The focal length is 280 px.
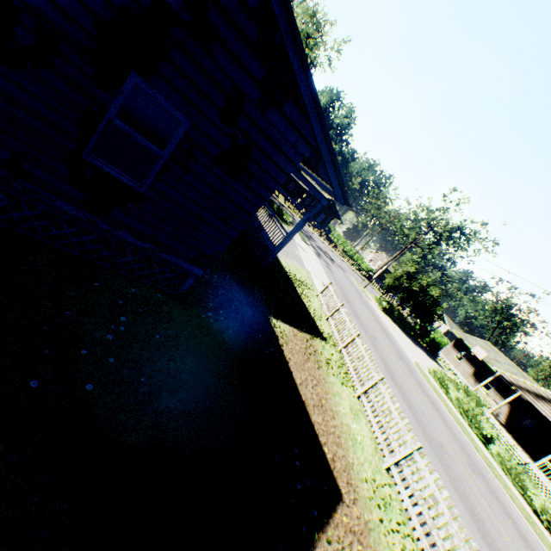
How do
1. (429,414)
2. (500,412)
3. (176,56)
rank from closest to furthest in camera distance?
(176,56), (429,414), (500,412)

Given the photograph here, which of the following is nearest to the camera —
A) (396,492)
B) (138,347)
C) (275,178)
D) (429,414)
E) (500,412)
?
(138,347)

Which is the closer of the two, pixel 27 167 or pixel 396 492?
pixel 27 167

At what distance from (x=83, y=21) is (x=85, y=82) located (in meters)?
0.69

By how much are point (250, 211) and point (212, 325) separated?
3.08 m

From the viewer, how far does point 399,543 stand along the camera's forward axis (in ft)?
20.1

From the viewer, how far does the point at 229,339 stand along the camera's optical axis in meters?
7.19

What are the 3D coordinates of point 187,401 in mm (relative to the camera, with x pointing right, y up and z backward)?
(-1572, -2246, -4906)

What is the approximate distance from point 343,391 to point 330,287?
24.6 feet

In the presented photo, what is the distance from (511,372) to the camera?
1324 inches

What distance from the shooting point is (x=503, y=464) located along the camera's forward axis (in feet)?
59.0

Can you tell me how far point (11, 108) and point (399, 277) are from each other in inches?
1471

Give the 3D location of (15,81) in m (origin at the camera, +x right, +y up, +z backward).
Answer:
(-3.59, 2.67, -3.79)

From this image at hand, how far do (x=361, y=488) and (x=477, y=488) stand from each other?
396 inches

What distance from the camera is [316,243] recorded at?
3875cm

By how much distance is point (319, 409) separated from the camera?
7828 millimetres

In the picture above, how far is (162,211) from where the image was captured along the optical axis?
550 cm

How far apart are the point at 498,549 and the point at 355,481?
303 inches

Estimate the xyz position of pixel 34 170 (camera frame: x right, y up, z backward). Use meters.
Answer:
(-3.89, 1.71, -4.46)

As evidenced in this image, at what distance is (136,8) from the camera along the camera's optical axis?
3734 millimetres

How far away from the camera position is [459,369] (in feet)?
120

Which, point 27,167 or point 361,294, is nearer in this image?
point 27,167

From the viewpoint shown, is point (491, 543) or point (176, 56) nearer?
point (176, 56)
